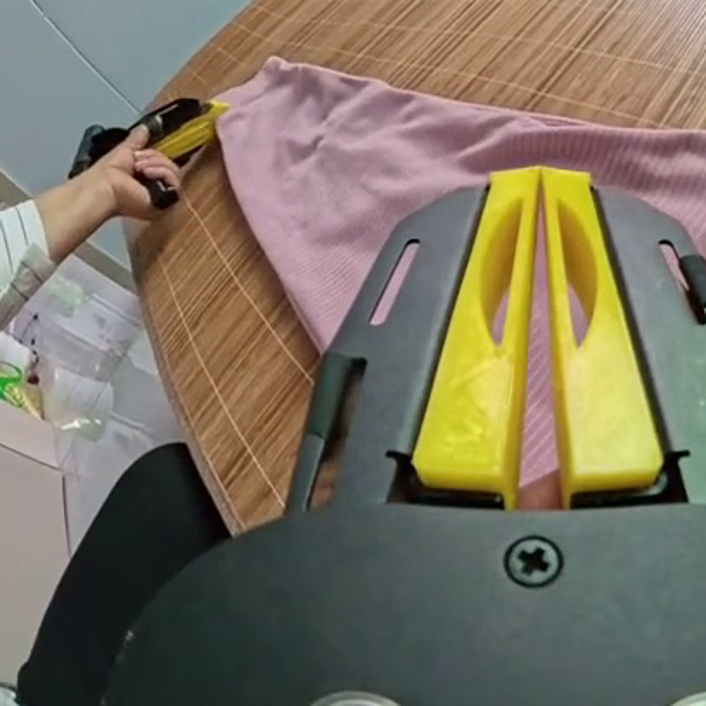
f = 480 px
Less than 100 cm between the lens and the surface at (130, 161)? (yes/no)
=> yes
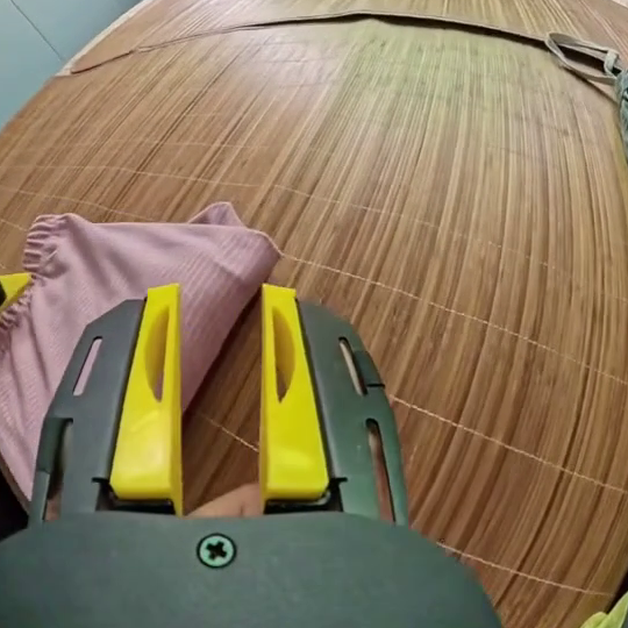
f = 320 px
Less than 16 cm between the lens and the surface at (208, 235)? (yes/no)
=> no
